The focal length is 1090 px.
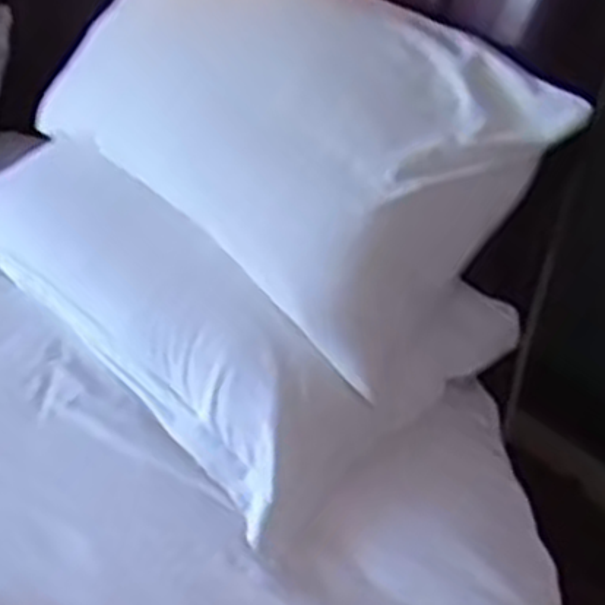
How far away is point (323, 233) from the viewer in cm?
128.2

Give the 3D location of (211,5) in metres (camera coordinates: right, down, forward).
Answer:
(-0.118, -0.380, 1.437)

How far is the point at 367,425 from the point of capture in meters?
1.318

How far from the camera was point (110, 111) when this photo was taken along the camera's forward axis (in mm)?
1531

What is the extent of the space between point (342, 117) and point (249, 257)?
0.663 ft

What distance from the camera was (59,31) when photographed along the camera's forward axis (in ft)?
6.016

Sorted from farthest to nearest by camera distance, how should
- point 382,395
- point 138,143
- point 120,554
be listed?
point 138,143 → point 382,395 → point 120,554

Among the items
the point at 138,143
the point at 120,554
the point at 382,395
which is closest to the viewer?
the point at 120,554

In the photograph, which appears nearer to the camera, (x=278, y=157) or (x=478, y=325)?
(x=278, y=157)

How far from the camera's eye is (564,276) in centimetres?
189.4

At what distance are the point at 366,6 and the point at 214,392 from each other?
0.500m

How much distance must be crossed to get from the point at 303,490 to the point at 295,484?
0.011 meters

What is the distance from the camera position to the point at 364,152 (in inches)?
49.41

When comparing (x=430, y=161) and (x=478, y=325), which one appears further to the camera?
(x=478, y=325)

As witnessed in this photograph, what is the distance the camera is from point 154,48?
1493mm

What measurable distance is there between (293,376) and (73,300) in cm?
36.0

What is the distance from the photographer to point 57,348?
1.461 meters

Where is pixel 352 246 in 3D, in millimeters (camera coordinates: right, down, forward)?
(59, -65, 1294)

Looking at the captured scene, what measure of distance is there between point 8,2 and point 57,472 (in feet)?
2.901

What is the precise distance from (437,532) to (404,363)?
23.6cm

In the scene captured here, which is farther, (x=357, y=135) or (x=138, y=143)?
(x=138, y=143)

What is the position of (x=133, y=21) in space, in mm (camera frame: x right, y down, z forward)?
(-233, -386, 1536)

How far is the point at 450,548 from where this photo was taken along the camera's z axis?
1240mm
